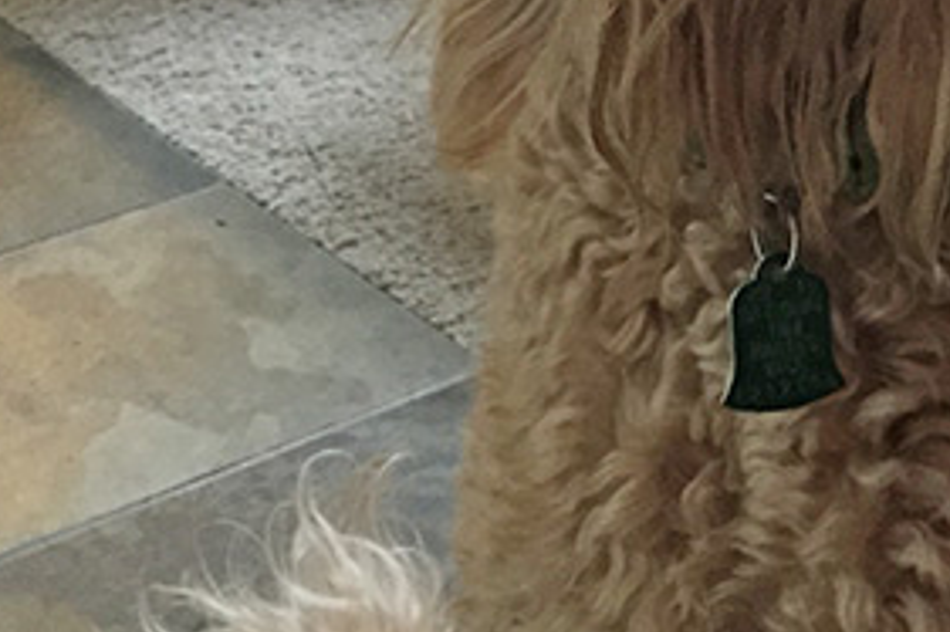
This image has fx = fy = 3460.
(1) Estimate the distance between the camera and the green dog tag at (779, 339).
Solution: about 36.0 inches
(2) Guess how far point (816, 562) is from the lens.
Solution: about 36.5 inches
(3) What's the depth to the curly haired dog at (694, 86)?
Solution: about 34.8 inches
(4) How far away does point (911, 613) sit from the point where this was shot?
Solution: about 36.2 inches
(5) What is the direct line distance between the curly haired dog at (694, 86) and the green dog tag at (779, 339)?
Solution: about 3.0 inches
